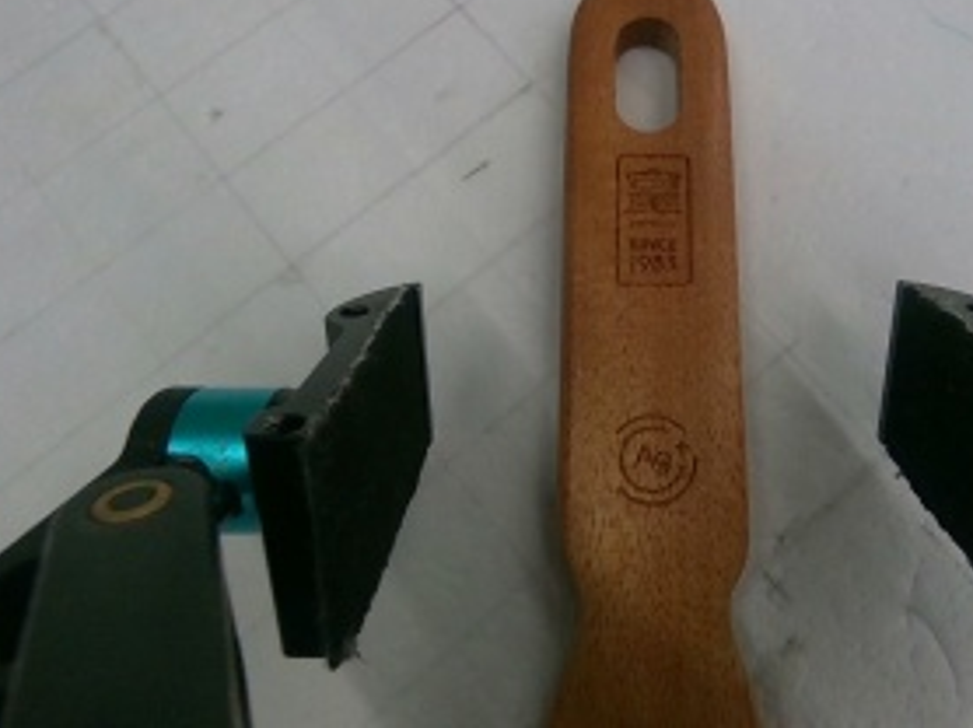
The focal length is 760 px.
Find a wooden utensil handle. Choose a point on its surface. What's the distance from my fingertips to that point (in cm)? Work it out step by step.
Where the fingertips would meet: at (637, 351), depth ~ 11.2 cm
Wooden utensil handle: at (652, 467), depth ~ 9.8 cm
Forward = object depth - fingertip depth = 9.8 - 11.2 = -1.4 cm
Right of the fingertips ~ 0.1 cm
Down from the fingertips ~ 1.4 cm
Total distance = sqrt(forward**2 + right**2 + down**2) = sqrt((-1.4)**2 + 0.1**2 + 1.4**2) = 2.0 cm
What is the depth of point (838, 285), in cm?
11.4
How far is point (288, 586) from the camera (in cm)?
6.4
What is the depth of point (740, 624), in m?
0.101
